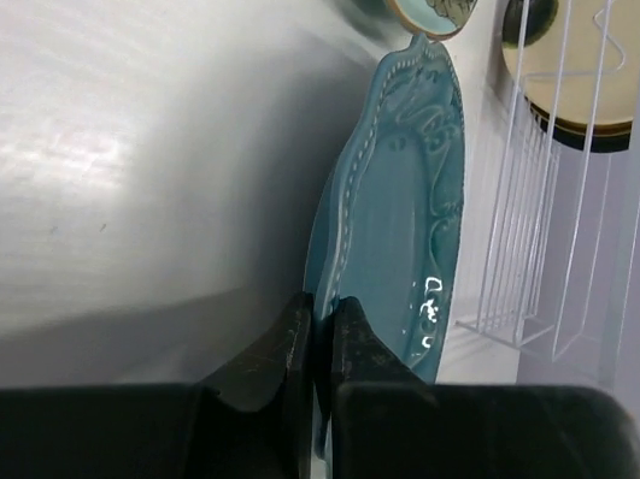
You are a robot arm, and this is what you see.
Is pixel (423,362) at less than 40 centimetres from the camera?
Yes.

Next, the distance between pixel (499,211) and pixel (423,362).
24 centimetres.

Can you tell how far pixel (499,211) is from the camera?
45 centimetres.

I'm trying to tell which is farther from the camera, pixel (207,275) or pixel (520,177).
Pixel (520,177).

